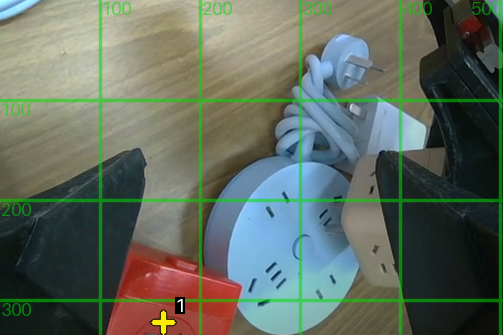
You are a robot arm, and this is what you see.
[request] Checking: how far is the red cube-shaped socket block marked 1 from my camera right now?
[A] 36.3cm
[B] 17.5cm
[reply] [B]
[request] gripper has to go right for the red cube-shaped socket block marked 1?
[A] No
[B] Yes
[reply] [A]
